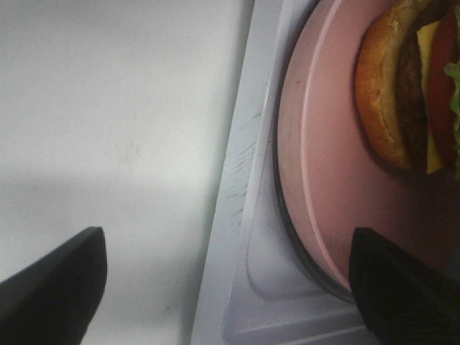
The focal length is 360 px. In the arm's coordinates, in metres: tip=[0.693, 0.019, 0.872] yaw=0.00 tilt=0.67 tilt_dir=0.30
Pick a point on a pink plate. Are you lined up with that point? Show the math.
Pink plate: at (339, 188)
Where the gripper would land if lowered straight down: (116, 188)
Error right in the image: about 0.119 m
Error up in the image: about -0.006 m
Image right, in the arm's axes = (cos(yaw), sin(yaw)) = (cos(0.00), sin(0.00)) = (1.000, 0.000)
Image up, in the arm's axes = (-sin(yaw), cos(yaw)) = (0.000, 1.000)
Move = error right * image right + error up * image up = 0.119 * (1.000, 0.000) + (-0.006) * (0.000, 1.000) = (0.119, -0.006) m
Goal = tip + move = (0.693, 0.019) + (0.119, -0.006) = (0.812, 0.013) m
Length of the move = sqrt(0.119^2 + (-0.006)^2) = 0.119 m
Lined up (within 0.02 m)? 0.119 >= 0.02, so no
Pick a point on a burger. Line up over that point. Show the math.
Burger: at (407, 65)
Where the gripper would land if lowered straight down: (116, 188)
Error right in the image: about 0.126 m
Error up in the image: about 0.068 m
Image right, in the arm's axes = (cos(yaw), sin(yaw)) = (cos(0.00), sin(0.00)) = (1.000, 0.000)
Image up, in the arm's axes = (-sin(yaw), cos(yaw)) = (0.000, 1.000)
Move = error right * image right + error up * image up = 0.126 * (1.000, 0.000) + 0.068 * (0.000, 1.000) = (0.126, 0.068) m
Goal = tip + move = (0.693, 0.019) + (0.126, 0.068) = (0.819, 0.087) m
Length of the move = sqrt(0.126^2 + 0.068^2) = 0.143 m
Lined up before the move (within 0.02 m)? 0.143 >= 0.02, so no
